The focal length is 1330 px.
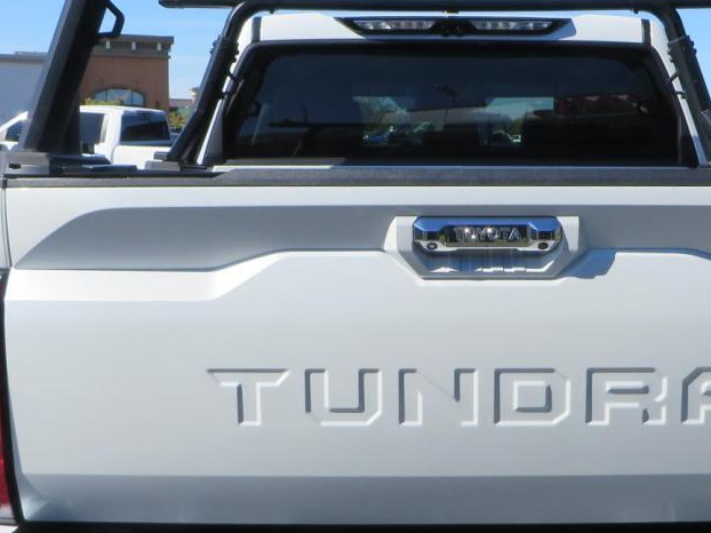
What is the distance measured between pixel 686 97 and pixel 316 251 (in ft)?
8.50

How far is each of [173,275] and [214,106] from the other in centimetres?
247

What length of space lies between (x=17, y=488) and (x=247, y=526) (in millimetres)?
481

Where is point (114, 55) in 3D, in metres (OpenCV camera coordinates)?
(-9.80, -8.58, 55.56)

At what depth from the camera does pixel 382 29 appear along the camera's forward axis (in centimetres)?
487

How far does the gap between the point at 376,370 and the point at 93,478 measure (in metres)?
0.63

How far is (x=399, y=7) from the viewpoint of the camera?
17.3ft

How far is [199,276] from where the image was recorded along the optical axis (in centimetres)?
274

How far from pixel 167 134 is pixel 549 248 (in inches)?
873

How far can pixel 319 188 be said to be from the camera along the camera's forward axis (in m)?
2.72

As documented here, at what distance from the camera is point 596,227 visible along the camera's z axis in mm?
2721

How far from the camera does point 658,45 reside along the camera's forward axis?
16.3 ft

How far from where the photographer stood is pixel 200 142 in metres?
5.10

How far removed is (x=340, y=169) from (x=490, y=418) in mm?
696

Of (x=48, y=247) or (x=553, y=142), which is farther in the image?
(x=553, y=142)

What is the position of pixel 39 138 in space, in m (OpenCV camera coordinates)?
(-0.76, -0.31, 3.28)

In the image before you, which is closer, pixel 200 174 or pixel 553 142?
pixel 200 174

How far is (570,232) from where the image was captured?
8.90 ft

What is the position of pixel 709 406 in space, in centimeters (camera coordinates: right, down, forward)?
(73, 29, 269)

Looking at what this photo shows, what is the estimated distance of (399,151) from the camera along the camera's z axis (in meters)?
4.85
